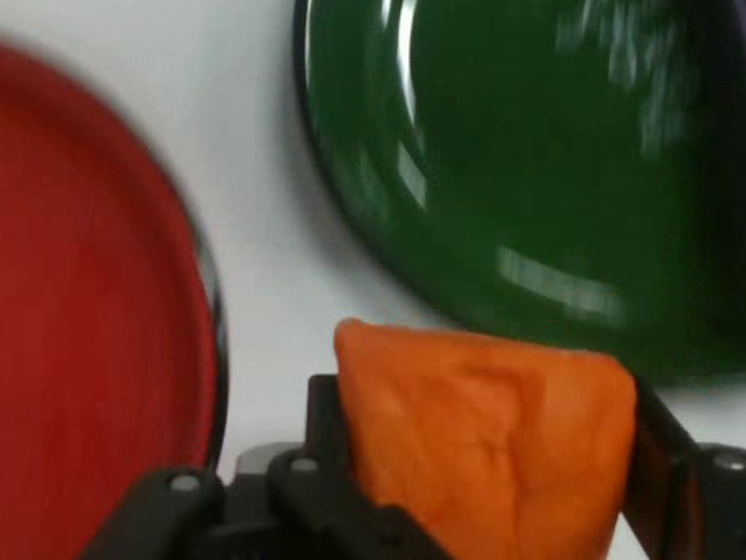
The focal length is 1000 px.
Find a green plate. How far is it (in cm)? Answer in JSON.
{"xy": [515, 135], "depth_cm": 30.6}
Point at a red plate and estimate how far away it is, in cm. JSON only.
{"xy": [17, 359], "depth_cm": 33.1}
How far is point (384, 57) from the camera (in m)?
0.312
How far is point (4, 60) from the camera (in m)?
0.327
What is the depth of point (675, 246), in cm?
29.6
